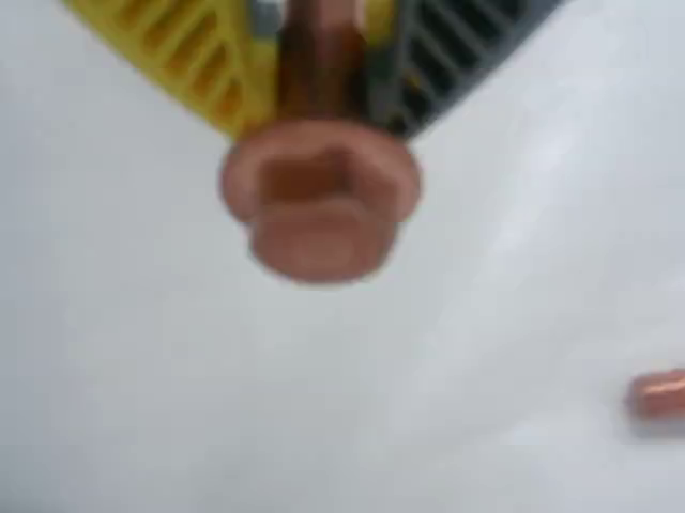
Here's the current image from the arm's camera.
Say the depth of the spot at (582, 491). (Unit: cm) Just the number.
24.7
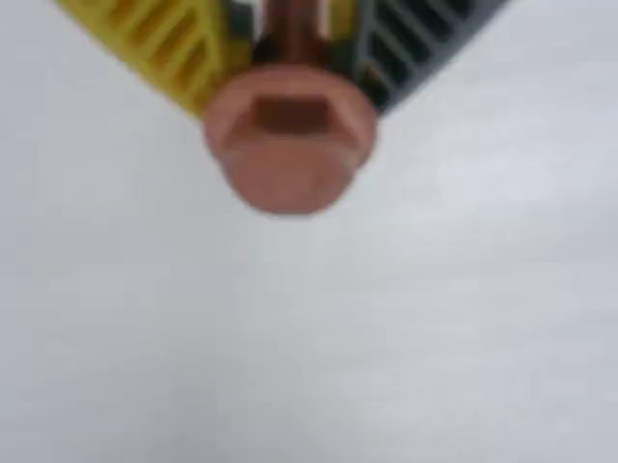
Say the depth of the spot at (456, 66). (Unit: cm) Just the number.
28.1
